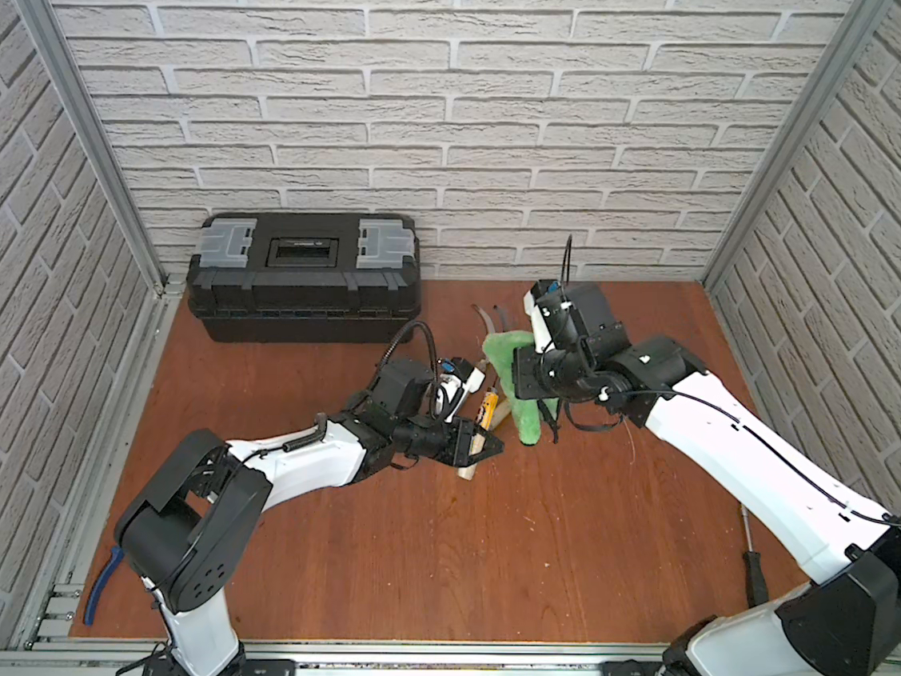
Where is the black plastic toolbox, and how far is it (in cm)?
(253, 278), 99.6 cm
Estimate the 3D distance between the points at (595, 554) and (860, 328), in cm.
51.7
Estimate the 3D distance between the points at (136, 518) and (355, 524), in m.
0.453
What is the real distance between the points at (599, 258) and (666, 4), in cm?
50.7
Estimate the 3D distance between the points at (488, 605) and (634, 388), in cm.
45.8
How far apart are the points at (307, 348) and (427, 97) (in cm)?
50.2
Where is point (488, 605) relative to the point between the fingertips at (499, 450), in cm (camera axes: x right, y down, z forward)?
-1.7, 22.1, -1.1
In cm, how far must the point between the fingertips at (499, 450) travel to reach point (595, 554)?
22.6
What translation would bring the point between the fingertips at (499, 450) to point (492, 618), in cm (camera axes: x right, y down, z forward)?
-1.4, 23.4, -2.2
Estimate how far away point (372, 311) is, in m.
1.026
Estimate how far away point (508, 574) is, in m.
0.857
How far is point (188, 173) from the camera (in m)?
1.075
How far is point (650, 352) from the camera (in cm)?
55.0
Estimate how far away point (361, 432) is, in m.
0.688
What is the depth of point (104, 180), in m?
1.039
